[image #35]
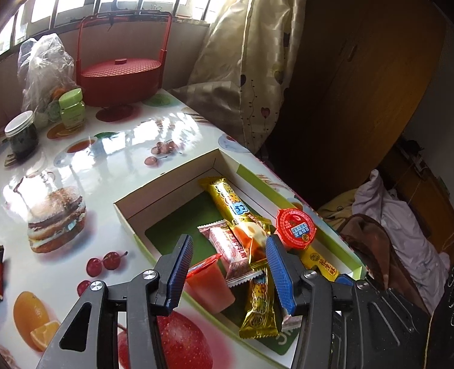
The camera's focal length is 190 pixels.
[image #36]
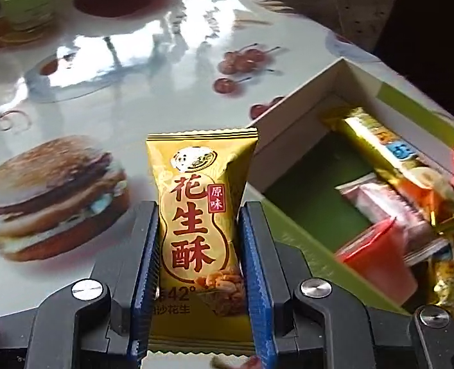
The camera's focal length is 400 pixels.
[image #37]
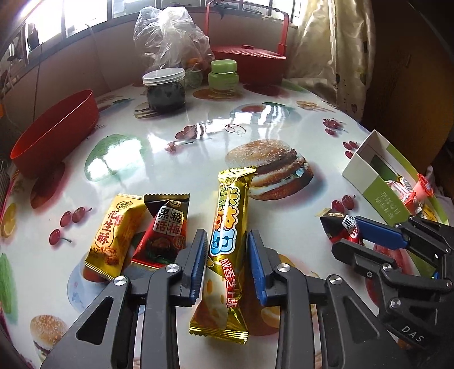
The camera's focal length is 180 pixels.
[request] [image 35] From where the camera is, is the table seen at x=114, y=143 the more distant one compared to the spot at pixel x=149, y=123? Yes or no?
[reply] No
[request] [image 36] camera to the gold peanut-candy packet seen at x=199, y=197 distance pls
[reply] Approx. 11.7cm
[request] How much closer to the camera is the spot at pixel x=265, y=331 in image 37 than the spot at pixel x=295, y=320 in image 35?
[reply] 4.2cm
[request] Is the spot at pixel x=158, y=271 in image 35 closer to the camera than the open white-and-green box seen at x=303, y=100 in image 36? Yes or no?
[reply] Yes
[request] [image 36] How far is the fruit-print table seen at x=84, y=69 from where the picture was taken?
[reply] Approx. 29.6cm
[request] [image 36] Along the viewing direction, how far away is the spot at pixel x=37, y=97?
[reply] Approx. 27.1cm
